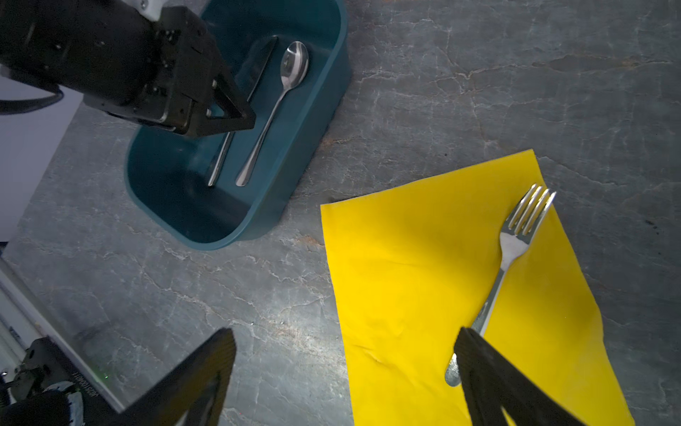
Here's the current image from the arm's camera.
Would the left arm have the shorter reach to the silver fork at (x=516, y=250), if arms stood at the photo's left and right edges? Answer: No
Which of the gripper's sides, left or right, faces away from the silver fork at (x=516, y=250) from the wrist camera's view? Answer: Left
